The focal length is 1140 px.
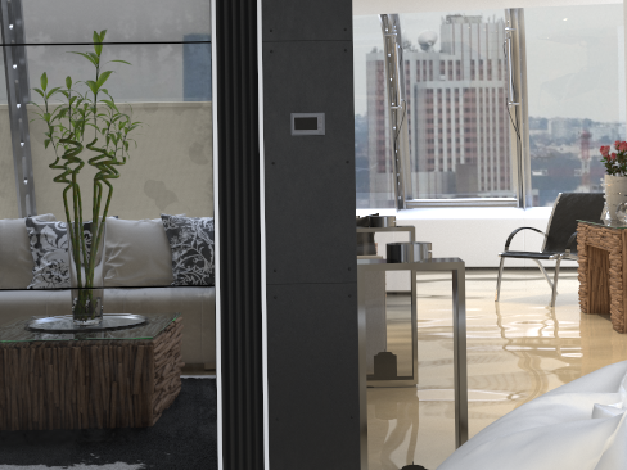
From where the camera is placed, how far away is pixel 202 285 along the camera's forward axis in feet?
12.1

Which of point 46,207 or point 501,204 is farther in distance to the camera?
point 501,204

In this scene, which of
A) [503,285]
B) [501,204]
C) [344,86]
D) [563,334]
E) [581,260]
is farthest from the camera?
[501,204]

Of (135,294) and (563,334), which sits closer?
(135,294)

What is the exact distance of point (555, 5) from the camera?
11708 millimetres

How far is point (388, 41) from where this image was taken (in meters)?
13.3

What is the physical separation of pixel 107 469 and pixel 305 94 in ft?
4.40

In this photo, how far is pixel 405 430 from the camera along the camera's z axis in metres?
3.73

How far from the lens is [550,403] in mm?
1292

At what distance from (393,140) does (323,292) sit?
10.0 m

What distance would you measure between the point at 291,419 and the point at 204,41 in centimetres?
123

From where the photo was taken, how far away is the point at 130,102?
3649 millimetres

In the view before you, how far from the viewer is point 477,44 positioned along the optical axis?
13190 millimetres

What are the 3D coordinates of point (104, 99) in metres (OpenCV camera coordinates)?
(-0.66, -0.43, 3.65)

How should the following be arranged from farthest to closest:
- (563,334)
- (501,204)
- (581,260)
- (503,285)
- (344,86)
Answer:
(501,204) → (503,285) → (581,260) → (563,334) → (344,86)

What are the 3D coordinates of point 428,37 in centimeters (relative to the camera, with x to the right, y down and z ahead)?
(136, -233, 1329)

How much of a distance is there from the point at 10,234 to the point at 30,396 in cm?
51

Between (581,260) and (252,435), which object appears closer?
(252,435)

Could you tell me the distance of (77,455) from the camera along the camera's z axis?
146 inches

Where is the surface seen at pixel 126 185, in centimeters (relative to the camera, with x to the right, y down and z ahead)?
(-59, -16, 366)

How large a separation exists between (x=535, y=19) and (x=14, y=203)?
1013 centimetres

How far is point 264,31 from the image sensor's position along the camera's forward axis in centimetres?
362

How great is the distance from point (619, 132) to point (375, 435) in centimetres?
1017
